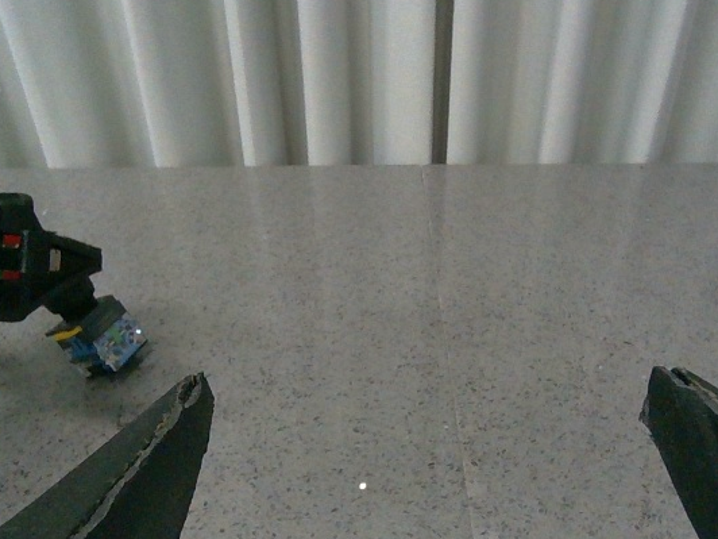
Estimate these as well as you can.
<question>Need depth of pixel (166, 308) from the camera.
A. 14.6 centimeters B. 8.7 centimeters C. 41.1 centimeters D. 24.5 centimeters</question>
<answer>C.</answer>
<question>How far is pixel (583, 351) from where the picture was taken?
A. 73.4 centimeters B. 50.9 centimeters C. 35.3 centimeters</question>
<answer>C.</answer>
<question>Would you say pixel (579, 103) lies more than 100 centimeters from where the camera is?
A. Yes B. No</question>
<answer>B.</answer>
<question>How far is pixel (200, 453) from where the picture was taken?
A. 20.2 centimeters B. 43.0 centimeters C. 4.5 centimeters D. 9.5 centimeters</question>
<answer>D.</answer>
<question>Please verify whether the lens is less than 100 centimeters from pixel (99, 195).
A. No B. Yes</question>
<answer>B.</answer>
